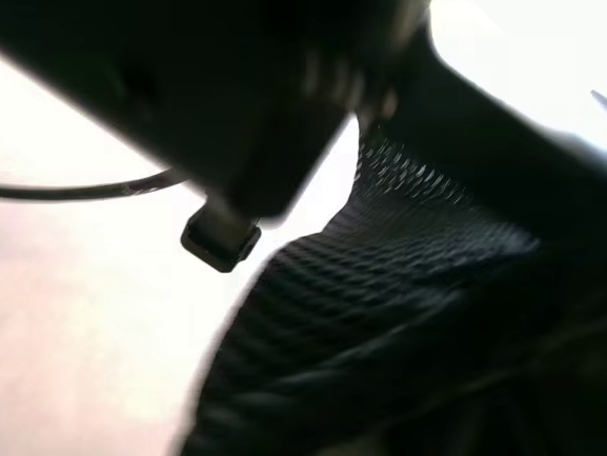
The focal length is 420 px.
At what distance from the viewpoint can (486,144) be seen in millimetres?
73

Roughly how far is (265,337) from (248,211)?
0.069ft

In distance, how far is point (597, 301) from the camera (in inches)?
1.71

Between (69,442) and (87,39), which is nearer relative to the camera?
(87,39)

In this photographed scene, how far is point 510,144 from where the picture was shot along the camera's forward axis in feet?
0.23

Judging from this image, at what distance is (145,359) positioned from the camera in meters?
0.14

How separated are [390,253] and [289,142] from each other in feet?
0.09

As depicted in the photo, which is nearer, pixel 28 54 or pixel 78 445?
pixel 28 54

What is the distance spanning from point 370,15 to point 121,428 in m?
0.13

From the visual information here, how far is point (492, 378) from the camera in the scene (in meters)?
0.05

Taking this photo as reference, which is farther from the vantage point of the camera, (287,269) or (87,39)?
(287,269)

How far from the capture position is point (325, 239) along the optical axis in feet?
0.31

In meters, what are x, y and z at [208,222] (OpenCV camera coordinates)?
(-0.022, -0.001, 0.097)

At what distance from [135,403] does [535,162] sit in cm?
12.6

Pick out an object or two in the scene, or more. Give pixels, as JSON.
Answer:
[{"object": "black mesh fabric", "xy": [389, 284]}]

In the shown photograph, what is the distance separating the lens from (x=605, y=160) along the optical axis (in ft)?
0.21

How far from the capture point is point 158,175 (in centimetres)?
21.8

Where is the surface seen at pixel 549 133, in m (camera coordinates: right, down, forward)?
(0.041, -0.016, 0.069)
